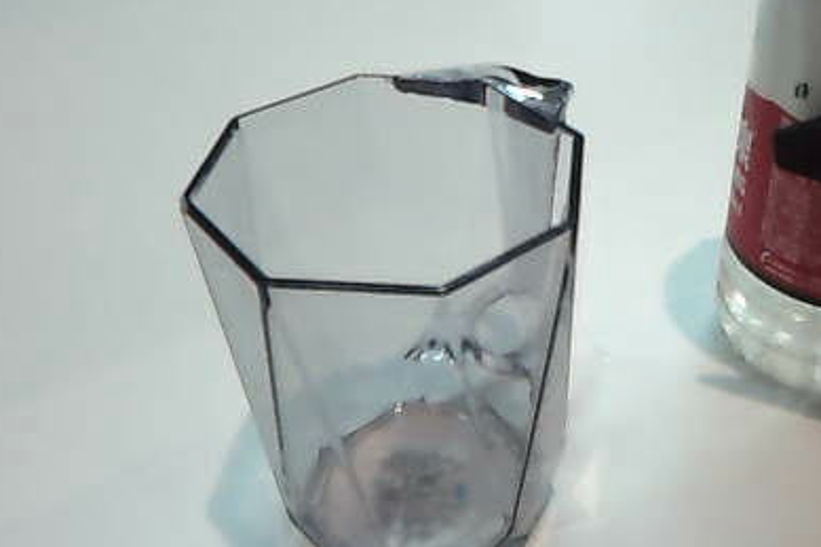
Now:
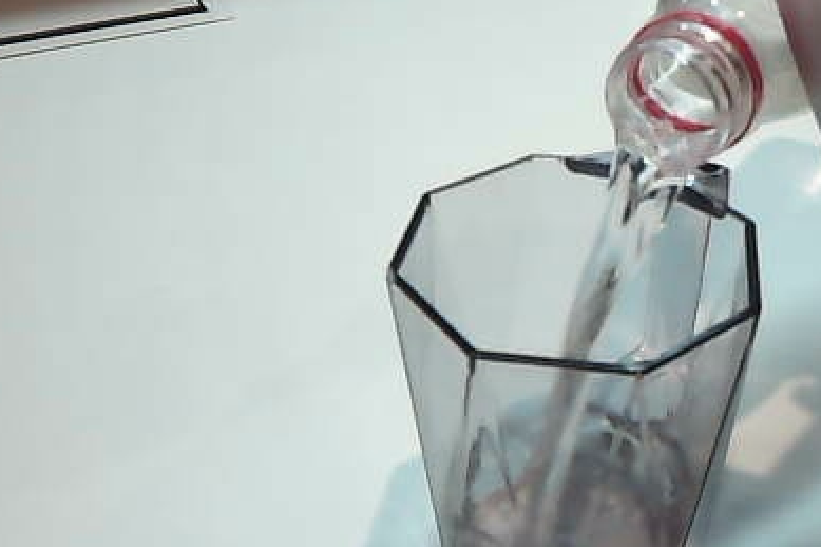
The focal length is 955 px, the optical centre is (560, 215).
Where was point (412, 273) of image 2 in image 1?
[210, 203]
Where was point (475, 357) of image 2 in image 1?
[268, 286]
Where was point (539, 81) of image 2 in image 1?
[402, 12]
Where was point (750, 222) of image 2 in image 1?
[579, 135]
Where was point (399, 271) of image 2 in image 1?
[194, 200]
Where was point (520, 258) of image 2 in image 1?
[351, 188]
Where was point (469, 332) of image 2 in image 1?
[301, 269]
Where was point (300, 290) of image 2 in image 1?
[142, 241]
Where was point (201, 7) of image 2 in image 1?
out of view
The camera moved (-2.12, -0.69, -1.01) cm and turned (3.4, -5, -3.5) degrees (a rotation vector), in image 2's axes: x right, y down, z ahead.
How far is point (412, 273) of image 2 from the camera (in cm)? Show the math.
Match in image 1: (210, 203)
Lens distortion: small
Without the rotation = (210, 203) rotated by (-3.4, 5, 3.5) degrees = (301, 241)
Disparity in x = 301 − 412 = -111 px
Pixels from centre = 301 − 560 = -259 px
Depth = (focal length × move right − pixels from centre × move ahead) ÷ disparity = (955 × (-2.12) − (-259) × (-1.01)) ÷ (-111) = (-2024.6 − 261.59) ÷ (-111) = -2286.19 ÷ (-111) = 20.6 cm
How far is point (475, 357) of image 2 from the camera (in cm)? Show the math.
Match in image 1: (268, 286)
Lens distortion: small
Without the rotation = (268, 286) rotated by (-3.4, 5, 3.5) degrees = (350, 326)
Disparity in x = 350 − 475 = -125 px
Pixels from centre = 350 − 560 = -210 px
Depth = (focal length × move right − pixels from centre × move ahead) ÷ disparity = (955 × (-2.12) − (-210) × (-1.01)) ÷ (-125) = (-2024.6 − 212.1) ÷ (-125) = -2236.7 ÷ (-125) = 17.9 cm
